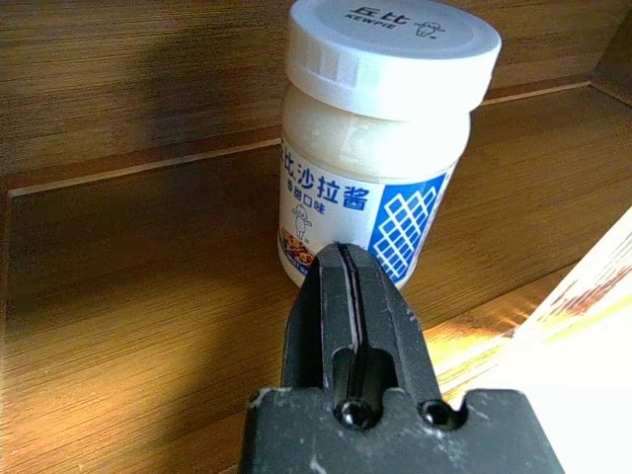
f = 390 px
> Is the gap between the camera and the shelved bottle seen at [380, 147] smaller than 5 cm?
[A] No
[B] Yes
[A] No
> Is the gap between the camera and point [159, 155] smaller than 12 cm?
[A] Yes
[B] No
[B] No
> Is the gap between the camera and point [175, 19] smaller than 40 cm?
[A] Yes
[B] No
[A] Yes
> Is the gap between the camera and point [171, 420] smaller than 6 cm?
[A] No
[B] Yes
[A] No
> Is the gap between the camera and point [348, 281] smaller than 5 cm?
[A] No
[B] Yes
[A] No
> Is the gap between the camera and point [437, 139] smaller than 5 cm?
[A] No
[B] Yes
[A] No
